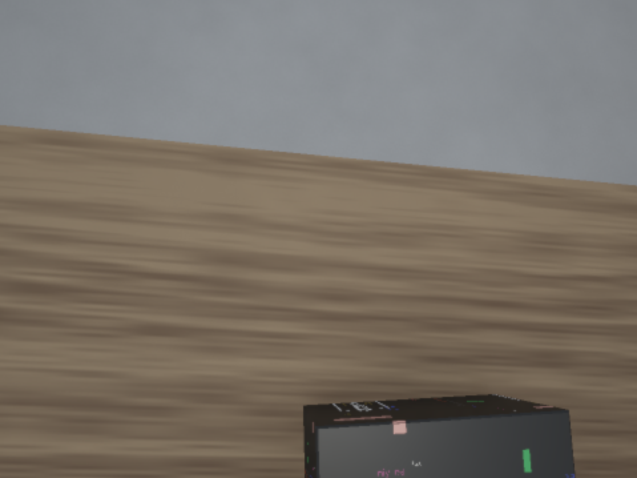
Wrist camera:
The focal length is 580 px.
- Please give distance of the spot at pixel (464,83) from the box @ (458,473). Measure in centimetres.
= 18.8
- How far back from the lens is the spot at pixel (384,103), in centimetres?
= 28.4
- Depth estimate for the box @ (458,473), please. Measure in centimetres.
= 18.7
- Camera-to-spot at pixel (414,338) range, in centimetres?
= 26.4
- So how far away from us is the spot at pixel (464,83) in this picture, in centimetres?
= 29.0
